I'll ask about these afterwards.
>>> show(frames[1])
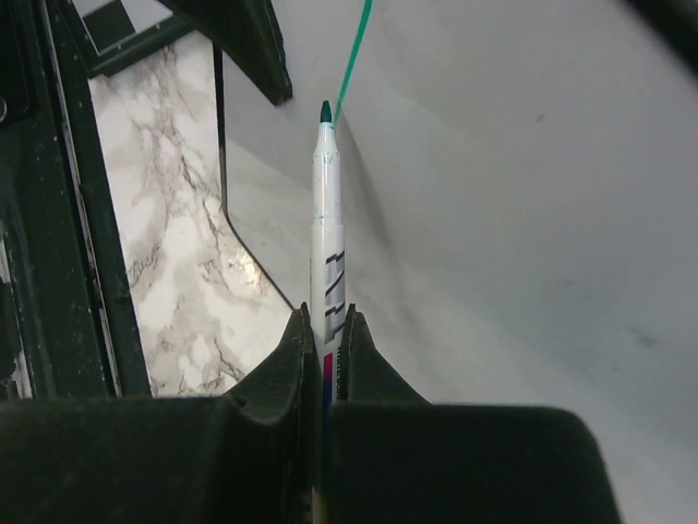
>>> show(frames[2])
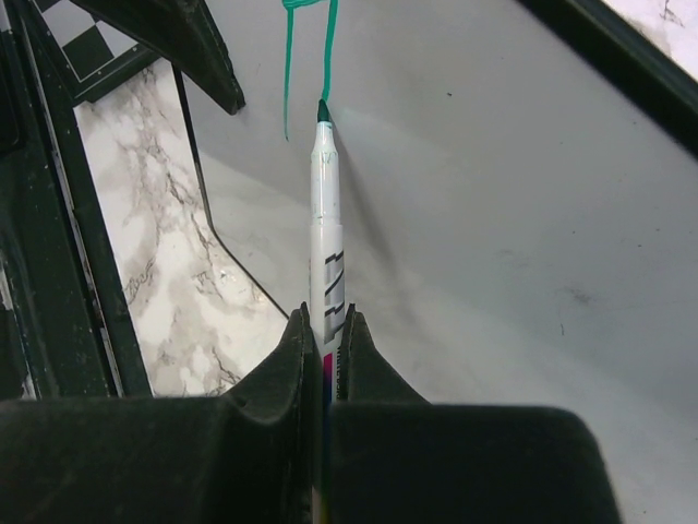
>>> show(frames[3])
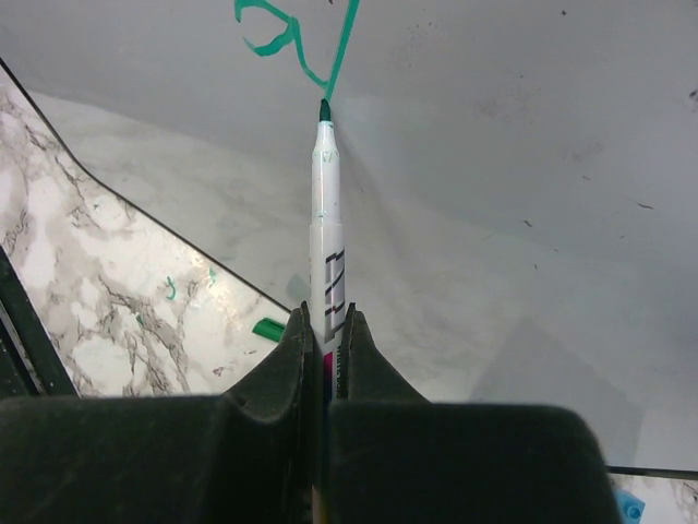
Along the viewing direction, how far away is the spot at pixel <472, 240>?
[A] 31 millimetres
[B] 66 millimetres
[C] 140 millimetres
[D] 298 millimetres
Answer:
C
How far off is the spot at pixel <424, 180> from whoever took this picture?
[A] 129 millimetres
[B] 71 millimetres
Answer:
A
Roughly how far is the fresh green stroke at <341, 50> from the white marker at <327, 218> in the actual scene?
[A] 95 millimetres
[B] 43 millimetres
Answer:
B
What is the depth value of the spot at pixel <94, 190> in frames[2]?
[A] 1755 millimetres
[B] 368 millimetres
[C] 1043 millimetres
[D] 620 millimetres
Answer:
B
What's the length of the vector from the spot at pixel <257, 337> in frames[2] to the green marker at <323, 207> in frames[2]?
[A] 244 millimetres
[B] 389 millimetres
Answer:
A
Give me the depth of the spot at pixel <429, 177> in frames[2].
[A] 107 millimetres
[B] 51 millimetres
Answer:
A
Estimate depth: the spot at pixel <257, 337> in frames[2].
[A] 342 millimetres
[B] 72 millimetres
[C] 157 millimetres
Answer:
A
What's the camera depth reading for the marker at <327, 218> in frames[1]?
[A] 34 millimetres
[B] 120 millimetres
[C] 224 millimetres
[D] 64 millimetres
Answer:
B
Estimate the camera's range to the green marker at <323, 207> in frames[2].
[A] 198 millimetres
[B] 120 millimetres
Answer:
B
